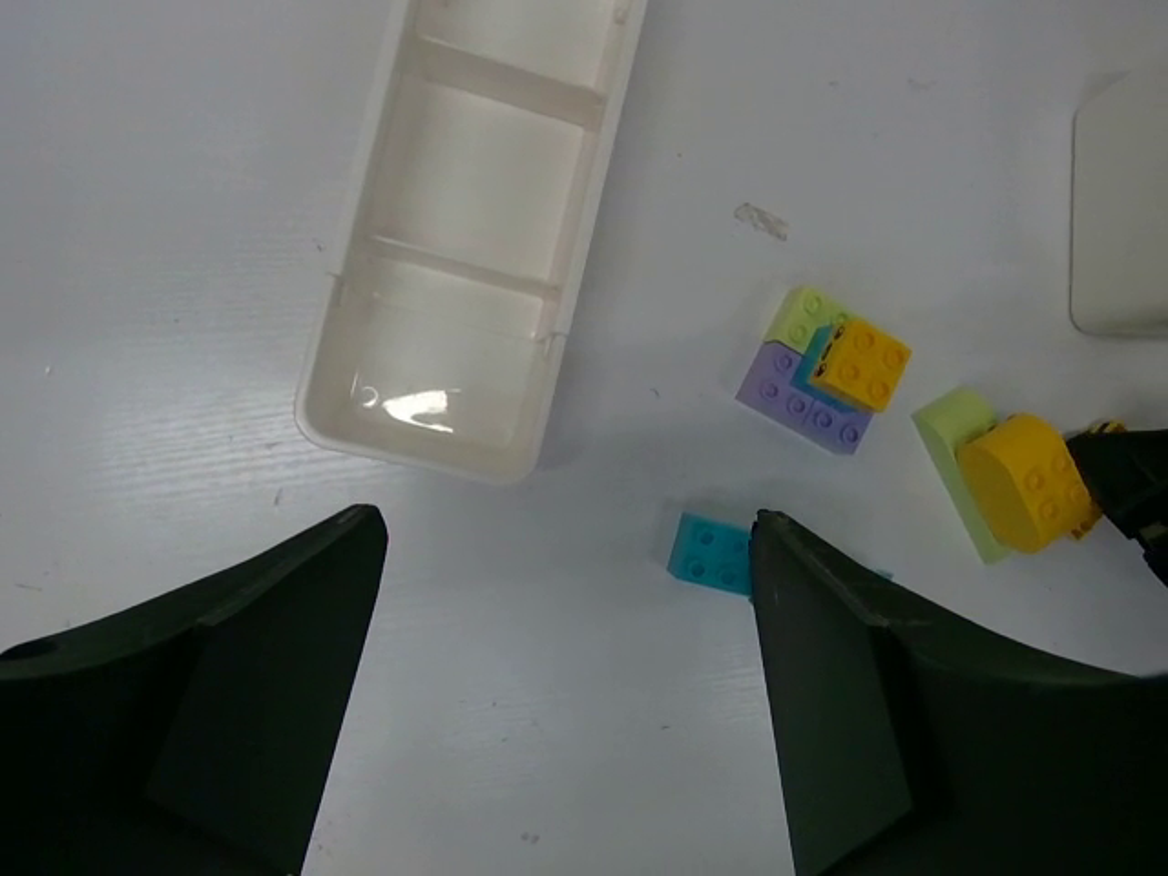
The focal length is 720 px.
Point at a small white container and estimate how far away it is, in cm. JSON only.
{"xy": [488, 135], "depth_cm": 34.4}
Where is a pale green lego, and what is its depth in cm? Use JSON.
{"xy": [805, 311], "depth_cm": 35.4}
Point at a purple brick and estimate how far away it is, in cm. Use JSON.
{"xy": [769, 393], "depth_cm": 35.4}
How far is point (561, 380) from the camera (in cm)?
35.7
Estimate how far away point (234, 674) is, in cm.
9.0
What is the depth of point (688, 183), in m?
0.36
